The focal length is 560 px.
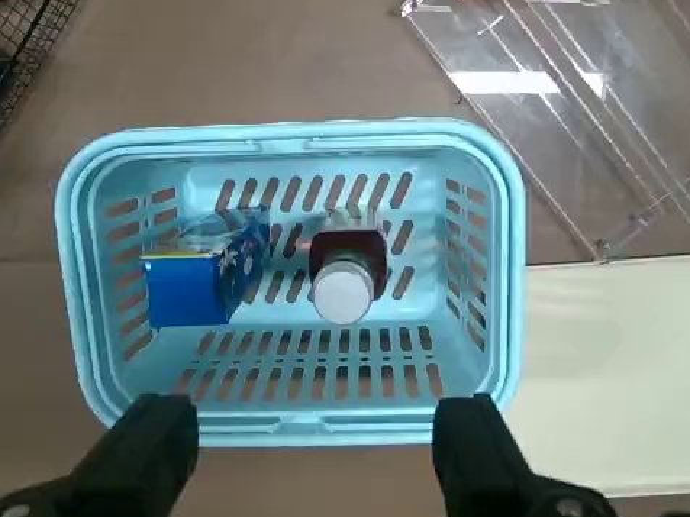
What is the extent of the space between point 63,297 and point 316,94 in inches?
13.38

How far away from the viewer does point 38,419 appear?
62.9cm

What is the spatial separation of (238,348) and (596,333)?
36.1cm

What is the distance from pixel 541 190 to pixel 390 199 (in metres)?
0.148

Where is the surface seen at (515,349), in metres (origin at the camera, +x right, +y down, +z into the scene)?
(0.120, 0.064, 0.398)

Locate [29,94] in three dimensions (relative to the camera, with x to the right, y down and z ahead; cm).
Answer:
(-30.9, -16.1, 54.3)

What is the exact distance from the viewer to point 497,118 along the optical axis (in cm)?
52.9

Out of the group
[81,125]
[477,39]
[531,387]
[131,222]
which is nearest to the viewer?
[131,222]

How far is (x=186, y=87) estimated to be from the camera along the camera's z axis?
0.536 metres

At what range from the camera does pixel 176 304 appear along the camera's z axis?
396 millimetres

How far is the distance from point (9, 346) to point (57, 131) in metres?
0.241

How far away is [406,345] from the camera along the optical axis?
0.527 metres

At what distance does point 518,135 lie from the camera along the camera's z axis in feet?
1.747

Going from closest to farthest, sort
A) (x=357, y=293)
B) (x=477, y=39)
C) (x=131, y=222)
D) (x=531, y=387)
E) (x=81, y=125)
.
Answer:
(x=357, y=293) < (x=131, y=222) < (x=477, y=39) < (x=81, y=125) < (x=531, y=387)

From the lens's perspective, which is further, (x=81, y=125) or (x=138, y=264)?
(x=81, y=125)

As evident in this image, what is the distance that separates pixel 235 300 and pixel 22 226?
294 mm

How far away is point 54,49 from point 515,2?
1.444 feet

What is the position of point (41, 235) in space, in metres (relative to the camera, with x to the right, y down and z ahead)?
(-0.313, -0.024, 0.578)

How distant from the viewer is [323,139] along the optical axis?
1.223 ft

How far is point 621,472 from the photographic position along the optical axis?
0.612m

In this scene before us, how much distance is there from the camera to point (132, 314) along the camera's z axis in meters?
0.462

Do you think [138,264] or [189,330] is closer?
[138,264]
